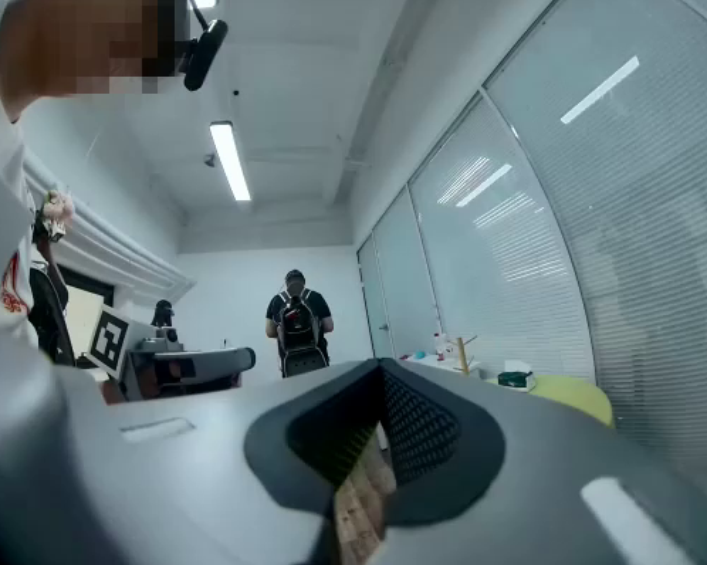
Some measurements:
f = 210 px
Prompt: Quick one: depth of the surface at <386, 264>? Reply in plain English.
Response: Seen from the camera, the surface at <386, 264> lies at a depth of 2.64 meters.

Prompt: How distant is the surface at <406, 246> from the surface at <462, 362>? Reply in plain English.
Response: The surface at <406, 246> lies at a distance from the surface at <462, 362> of about 1.53 meters.

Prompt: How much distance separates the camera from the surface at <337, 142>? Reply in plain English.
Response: In this image, the depth of the surface at <337, 142> is roughly 2.55 meters.

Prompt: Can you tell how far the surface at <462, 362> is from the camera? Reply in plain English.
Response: Measured from the camera, the surface at <462, 362> is 0.73 meters away.

